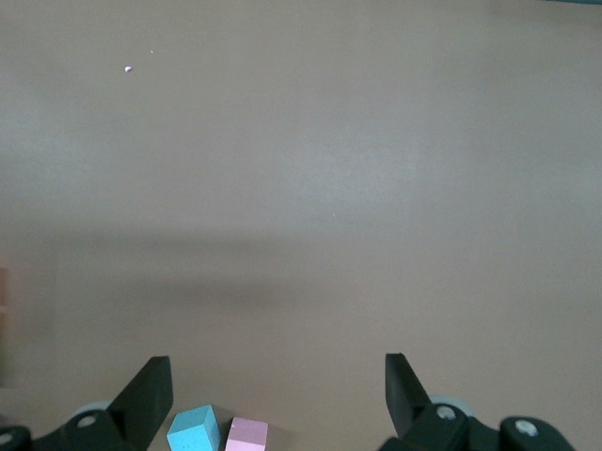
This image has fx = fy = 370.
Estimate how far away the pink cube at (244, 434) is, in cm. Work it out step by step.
True span ≈ 6.1 cm
Opposite edges: (228, 433), (267, 437)
Span in the image = √((267 − 228)² + (437 − 433)²) = 39 px
Distance from the camera = focal length × true span ÷ span in the image = 370 × 6.1 ÷ 39 = 57.9 cm
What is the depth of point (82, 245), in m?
0.58
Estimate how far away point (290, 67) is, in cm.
56.9
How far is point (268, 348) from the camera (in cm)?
59.9
